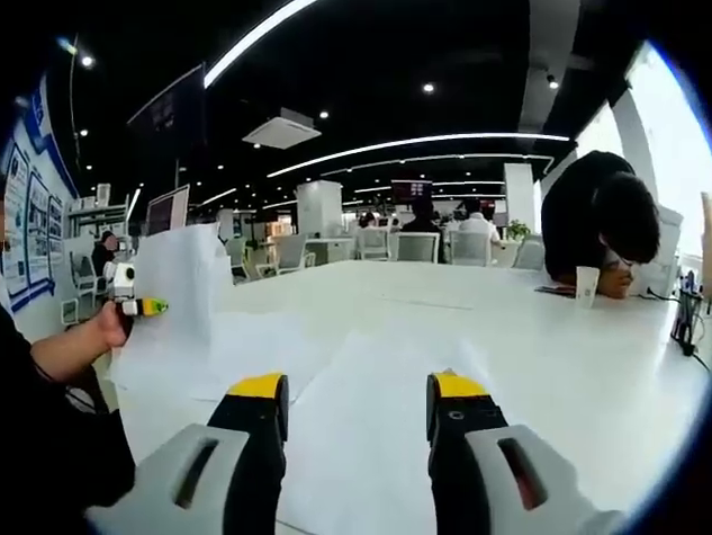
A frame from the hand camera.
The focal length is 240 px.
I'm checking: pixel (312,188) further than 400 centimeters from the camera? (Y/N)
Y.
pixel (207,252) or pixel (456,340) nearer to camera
pixel (207,252)
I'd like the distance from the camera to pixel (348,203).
Roughly 597.2 centimeters from the viewpoint.
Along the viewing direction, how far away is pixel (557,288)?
About 50.7 centimeters.
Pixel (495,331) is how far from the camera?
Depth: 34.5 centimeters.
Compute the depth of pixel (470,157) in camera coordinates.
460.8 centimeters from the camera.
